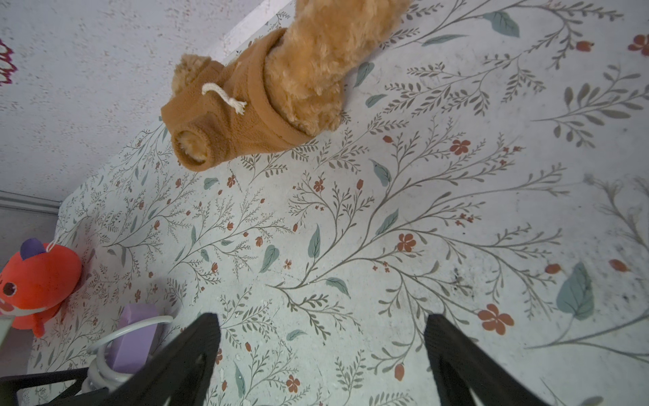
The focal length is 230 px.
I need to know which is nearer the camera, pixel (x=349, y=311) or the strip at (x=135, y=330). Answer in a sentence. -> Pixel (x=349, y=311) is nearer.
In this picture, how far from the camera is pixel (x=481, y=77)? Tell me briefly. -> About 202 mm.
what is distance of pixel (x=335, y=113) to the camera
Answer in a sentence. -> It's 236 mm away.
I need to know which is nearer the camera, pixel (x=184, y=243) or pixel (x=430, y=170). Answer in a sentence. -> Pixel (x=430, y=170) is nearer.
